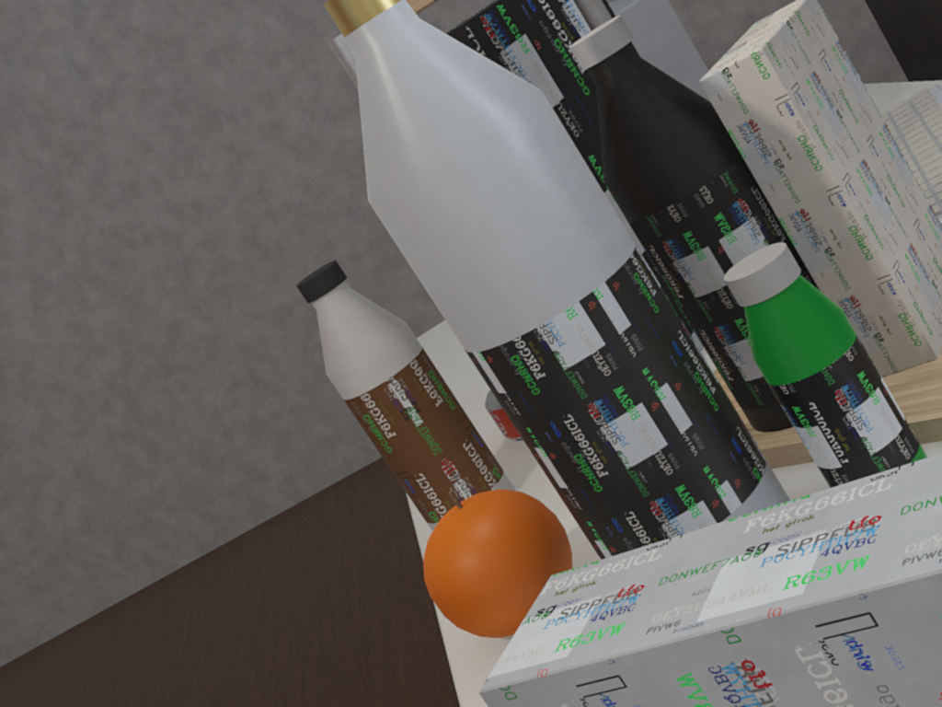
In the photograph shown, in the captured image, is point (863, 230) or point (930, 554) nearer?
point (930, 554)

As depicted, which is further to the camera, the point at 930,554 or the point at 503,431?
the point at 503,431

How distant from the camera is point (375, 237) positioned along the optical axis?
13.844 feet

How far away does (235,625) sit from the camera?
376.3 cm

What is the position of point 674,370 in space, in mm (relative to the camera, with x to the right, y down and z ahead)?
(86, 7, 594)

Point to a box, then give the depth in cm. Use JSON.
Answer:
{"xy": [835, 180], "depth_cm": 67.0}

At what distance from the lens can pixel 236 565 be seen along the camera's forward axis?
169.23 inches

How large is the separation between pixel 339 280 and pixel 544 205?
331 millimetres

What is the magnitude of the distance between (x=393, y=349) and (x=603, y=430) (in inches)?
12.15

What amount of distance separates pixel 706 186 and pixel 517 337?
0.160m

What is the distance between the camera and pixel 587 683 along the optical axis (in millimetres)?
498

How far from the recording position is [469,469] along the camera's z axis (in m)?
0.894

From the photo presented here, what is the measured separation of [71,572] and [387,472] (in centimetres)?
127.3

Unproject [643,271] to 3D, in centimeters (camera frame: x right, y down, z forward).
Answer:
(7.4, -3.5, 59.9)

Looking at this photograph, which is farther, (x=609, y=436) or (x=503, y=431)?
(x=503, y=431)

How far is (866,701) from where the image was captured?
45.0 centimetres

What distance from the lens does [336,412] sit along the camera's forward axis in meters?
4.426

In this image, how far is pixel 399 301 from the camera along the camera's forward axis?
14.025 feet
